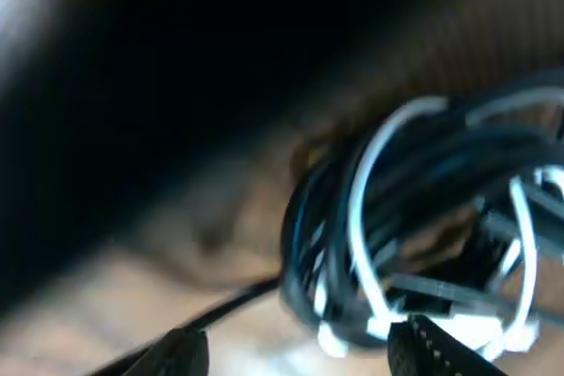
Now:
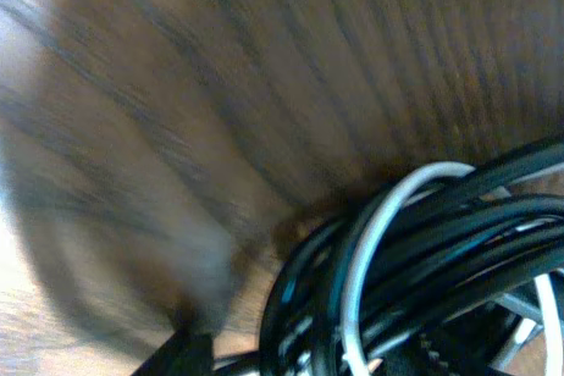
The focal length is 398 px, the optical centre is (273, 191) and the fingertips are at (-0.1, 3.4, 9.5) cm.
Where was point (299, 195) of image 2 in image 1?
[309, 129]
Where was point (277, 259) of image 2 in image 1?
[292, 183]
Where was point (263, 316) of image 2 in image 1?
[281, 239]
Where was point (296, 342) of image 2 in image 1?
[311, 248]
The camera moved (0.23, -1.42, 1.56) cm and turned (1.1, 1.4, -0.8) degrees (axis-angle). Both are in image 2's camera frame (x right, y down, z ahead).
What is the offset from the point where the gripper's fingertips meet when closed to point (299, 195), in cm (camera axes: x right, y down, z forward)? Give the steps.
Match in image 1: (309, 129)
Lens distortion: small
With the camera's turn undone = (309, 129) rotated by (-1.1, -1.4, 0.8) degrees = (300, 137)
Shift in y = 137 − 195 = -58 px
Pixels from centre = 137 − 191 = -54 px
Depth = (focal length × move down − pixels from centre × move ahead) ÷ shift = (398 × (-1.42) − (-54) × 1.56) ÷ (-58) = (-565.16 − (-84.24)) ÷ (-58) = -480.92 ÷ (-58) = 8.3 cm
Right of the camera = (x − centre x) × depth ÷ focal length = (299 − 273) × 8.3 ÷ 398 = 0.5 cm
Down from the camera = (y − centre y) × depth ÷ focal length = (195 − 191) × 8.3 ÷ 398 = 0.1 cm
From the fingertips = (right, down, depth) − fingertips = (0.5, 0.1, 8.3) − (-0.1, 3.4, 9.5) = (0.6, -3.3, -1.2) cm
Is that point where the fingertips would close? no
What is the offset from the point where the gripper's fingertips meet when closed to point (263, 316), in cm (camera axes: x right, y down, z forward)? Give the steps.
Match in image 1: (281, 239)
Lens distortion: small
With the camera's turn undone = (281, 239) rotated by (-1.1, -1.4, 0.8) degrees = (271, 247)
Shift in y = 247 − 316 = -69 px
Pixels from centre = 247 − 191 = 56 px
Depth = (focal length × move down − pixels from centre × move ahead) ÷ shift = (398 × (-1.42) − 56 × 1.56) ÷ (-69) = (-565.16 − 87.36) ÷ (-69) = -652.52 ÷ (-69) = 9.5 cm
Right of the camera = (x − centre x) × depth ÷ focal length = (263 − 273) × 9.5 ÷ 398 = -0.2 cm
Down from the camera = (y − centre y) × depth ÷ focal length = (316 − 191) × 9.5 ÷ 398 = 3.0 cm
From the fingertips = (right, down, depth) − fingertips = (-0.2, 3.0, 9.5) − (-0.1, 3.4, 9.5) = (-0.1, -0.4, 0.0) cm
Is that point where the fingertips would close? yes
